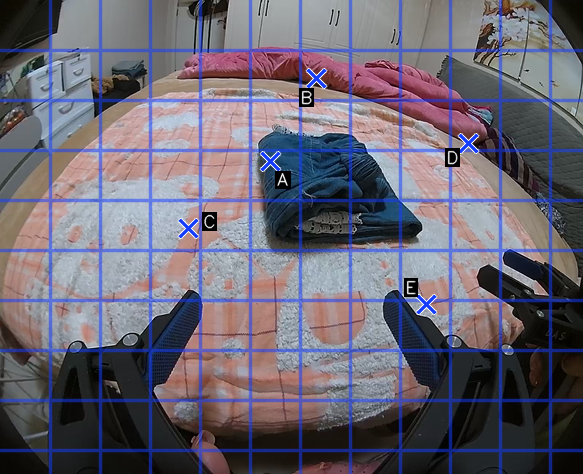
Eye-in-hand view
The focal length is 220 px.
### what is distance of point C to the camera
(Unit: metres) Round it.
Looks like 0.21 m.

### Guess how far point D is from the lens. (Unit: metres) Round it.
Roughly 0.84 m.

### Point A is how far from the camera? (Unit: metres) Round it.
0.24 m or so.

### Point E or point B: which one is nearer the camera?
Looks like point E.

